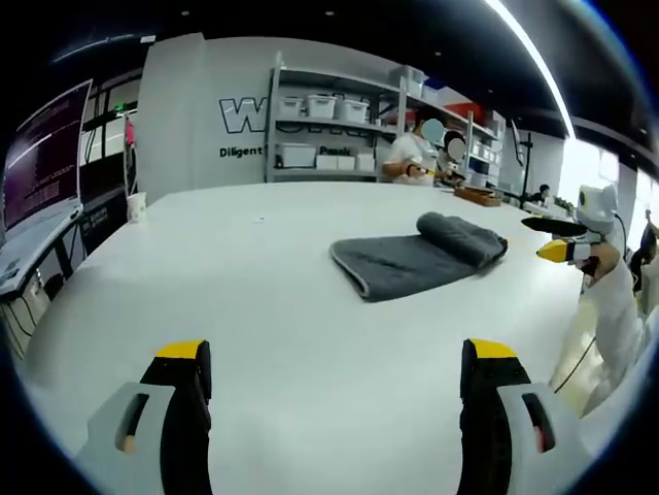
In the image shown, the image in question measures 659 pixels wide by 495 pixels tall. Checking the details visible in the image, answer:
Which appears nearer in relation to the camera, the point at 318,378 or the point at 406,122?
the point at 318,378

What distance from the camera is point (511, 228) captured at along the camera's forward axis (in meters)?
0.68

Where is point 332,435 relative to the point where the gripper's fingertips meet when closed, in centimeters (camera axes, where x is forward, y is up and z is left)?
(-0.9, -8.7, -0.1)

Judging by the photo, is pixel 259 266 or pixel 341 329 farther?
pixel 259 266

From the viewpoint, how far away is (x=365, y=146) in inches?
115.27

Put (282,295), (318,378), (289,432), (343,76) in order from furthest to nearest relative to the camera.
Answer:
(343,76) → (282,295) → (318,378) → (289,432)

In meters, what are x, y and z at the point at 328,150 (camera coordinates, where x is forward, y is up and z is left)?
(2.749, 1.311, 0.072)

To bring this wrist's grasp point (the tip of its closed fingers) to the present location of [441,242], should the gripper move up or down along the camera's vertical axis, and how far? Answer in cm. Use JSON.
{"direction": "up", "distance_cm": 6.0}

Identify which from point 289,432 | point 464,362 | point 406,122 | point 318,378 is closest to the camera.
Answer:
point 464,362

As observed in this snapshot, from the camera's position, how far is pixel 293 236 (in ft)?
1.44

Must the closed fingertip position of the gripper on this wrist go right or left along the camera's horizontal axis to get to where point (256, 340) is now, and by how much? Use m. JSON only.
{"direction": "left", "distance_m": 0.075}

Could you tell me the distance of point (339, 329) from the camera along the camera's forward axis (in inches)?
8.72

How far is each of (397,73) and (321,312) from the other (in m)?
3.29

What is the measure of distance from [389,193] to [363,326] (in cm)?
86.8

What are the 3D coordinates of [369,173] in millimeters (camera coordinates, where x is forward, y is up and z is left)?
(2508, 885, -419)

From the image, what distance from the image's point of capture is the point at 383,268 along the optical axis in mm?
326

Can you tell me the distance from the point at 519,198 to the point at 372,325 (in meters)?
2.16

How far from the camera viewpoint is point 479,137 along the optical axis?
136.85 inches

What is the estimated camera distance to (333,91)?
238.7 centimetres

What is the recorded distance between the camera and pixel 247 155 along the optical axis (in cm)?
236.3

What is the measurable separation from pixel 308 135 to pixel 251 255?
264.9 cm

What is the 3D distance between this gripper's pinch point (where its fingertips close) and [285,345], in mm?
96

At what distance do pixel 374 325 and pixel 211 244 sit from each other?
336mm

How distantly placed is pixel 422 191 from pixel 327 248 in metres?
1.02

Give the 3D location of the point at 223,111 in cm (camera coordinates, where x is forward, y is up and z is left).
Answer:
(200.3, 161.9, 132.0)

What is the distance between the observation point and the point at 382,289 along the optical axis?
0.28m

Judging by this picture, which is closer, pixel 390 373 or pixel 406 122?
pixel 390 373
